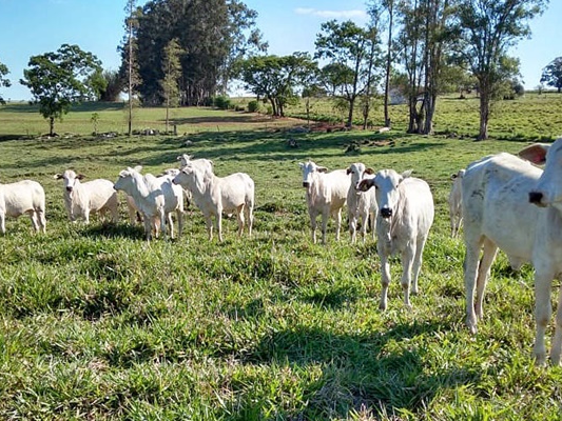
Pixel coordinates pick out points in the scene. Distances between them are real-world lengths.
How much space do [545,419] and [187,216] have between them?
13883 millimetres

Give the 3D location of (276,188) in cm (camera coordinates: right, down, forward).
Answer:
(-20, -104, 2309)

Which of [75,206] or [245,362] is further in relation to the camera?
[75,206]

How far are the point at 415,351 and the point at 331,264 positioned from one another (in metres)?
3.33

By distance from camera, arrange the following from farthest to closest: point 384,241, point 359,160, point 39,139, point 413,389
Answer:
point 39,139, point 359,160, point 384,241, point 413,389

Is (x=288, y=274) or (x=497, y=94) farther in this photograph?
(x=497, y=94)

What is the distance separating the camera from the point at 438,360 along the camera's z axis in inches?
191

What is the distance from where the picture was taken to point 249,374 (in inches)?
178

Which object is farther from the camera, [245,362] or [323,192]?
[323,192]

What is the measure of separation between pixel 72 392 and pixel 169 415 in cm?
97

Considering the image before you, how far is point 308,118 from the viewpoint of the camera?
63934 millimetres

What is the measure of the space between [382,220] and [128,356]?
4222mm

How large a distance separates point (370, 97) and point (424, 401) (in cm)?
5702

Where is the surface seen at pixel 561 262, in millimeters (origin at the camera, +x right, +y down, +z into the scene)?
(2786, 519, 4778)

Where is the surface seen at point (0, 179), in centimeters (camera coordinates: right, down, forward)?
(-1655, -183, 2842)

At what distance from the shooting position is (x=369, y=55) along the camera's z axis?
58708 millimetres

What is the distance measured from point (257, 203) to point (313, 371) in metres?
13.9

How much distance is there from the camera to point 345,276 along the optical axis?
300 inches

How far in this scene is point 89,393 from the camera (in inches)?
168

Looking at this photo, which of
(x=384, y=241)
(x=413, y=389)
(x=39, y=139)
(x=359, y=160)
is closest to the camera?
(x=413, y=389)

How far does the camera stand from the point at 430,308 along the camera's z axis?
6.49m

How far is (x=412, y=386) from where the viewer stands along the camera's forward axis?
172 inches

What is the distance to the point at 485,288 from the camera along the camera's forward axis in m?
6.73
